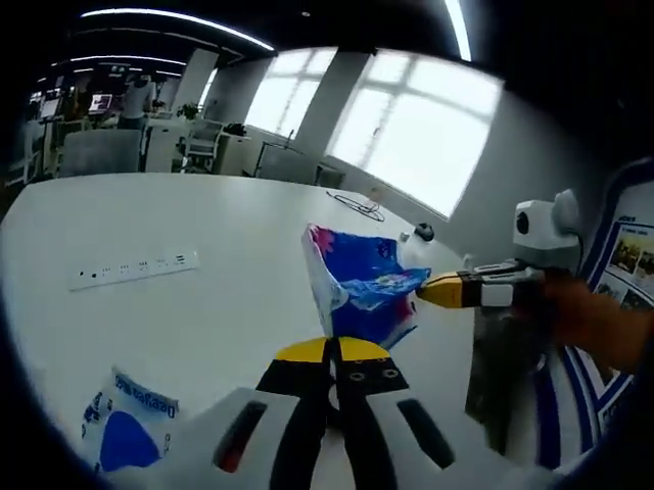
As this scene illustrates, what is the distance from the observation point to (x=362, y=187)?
7.938ft

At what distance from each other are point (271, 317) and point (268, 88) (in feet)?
14.548

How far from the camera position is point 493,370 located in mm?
1124

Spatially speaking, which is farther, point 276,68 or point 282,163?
point 276,68

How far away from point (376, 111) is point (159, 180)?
2415 millimetres

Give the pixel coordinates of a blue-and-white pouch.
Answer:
(128,434)

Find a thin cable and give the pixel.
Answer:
(358, 205)

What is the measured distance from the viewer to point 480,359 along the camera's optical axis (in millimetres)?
1479

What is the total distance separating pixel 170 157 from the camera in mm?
2063

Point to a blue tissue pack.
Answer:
(363, 286)

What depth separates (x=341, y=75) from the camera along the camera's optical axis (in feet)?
7.606

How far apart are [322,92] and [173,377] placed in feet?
10.888

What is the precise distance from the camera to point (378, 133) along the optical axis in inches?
88.26

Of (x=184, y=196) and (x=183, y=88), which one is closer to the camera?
(x=184, y=196)

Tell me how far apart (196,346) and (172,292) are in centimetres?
11.2

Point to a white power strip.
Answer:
(133,271)

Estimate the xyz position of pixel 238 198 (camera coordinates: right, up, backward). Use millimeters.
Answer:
(-343, 162, -719)

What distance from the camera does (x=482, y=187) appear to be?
163.9 centimetres

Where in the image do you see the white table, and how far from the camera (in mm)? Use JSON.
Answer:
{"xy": [204, 219], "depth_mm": 505}

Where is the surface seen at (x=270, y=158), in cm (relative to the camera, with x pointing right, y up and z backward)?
(-45.4, 61.1, -142.9)

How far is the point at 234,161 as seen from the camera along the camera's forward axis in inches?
113.46

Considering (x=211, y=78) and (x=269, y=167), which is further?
(x=211, y=78)
